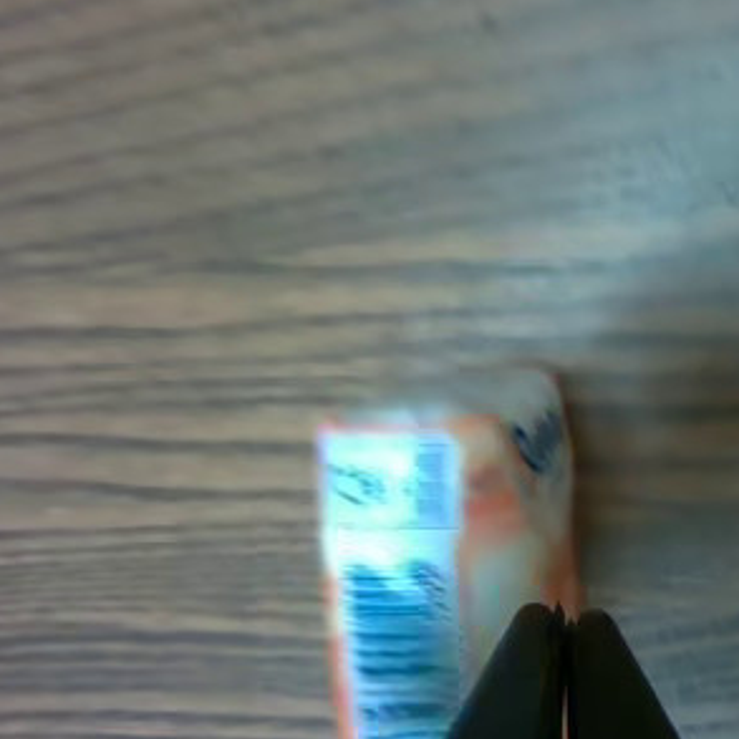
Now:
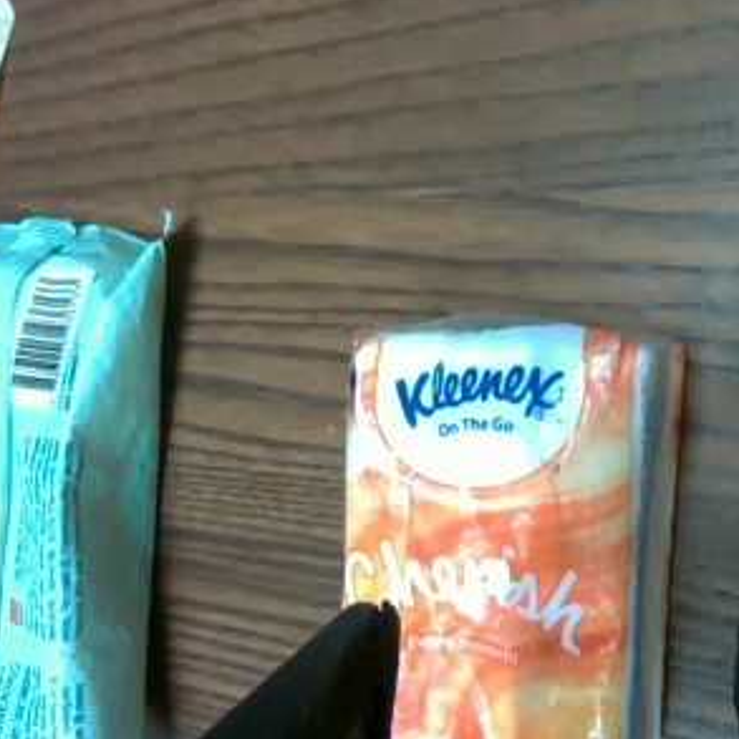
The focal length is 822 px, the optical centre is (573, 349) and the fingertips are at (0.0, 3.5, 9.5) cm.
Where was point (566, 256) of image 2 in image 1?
[275, 315]
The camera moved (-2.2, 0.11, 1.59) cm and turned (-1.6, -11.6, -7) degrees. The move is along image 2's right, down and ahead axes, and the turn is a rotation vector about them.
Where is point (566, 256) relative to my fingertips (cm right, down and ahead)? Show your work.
In image 1: (275, 315)
Lens distortion: small
With the camera's turn undone = (275, 315) rotated by (1.6, 11.6, 7) degrees = (459, 270)
Shift in x = 459 - 566 = -107 px
Pixels from centre = 459 - 573 = -114 px
Depth = (focal length * move right - pixels from centre * move ahead) / shift = (822 * (-2.2) - (-114) * 1.59) / (-107) = (-1808.4 - (-181.26)) / (-107) = -1627.14 / (-107) = 15.2 cm
Right of the camera = (x - centre x) * depth / focal length = (566 - 573) * 15.2 / 822 = -0.1 cm
Down from the camera = (y - centre y) * depth / focal length = (256 - 349) * 15.2 / 822 = -1.7 cm
From the fingertips = (right, down, depth) - fingertips = (-0.1, -1.7, 15.2) - (0.0, 3.5, 9.5) = (-0.1, -5.2, 5.7) cm
If I closed now, would that point be between the fingertips? no
